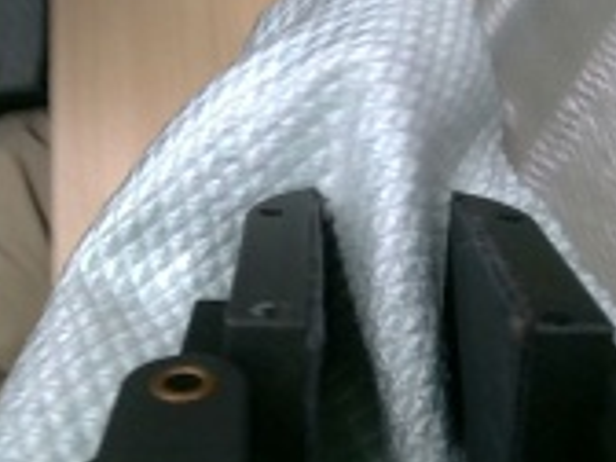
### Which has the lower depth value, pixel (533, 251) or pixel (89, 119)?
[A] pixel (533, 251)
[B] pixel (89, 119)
[A] pixel (533, 251)

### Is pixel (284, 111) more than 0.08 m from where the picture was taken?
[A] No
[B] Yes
[B] Yes

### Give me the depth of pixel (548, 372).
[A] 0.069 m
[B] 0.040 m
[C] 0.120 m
[A] 0.069 m

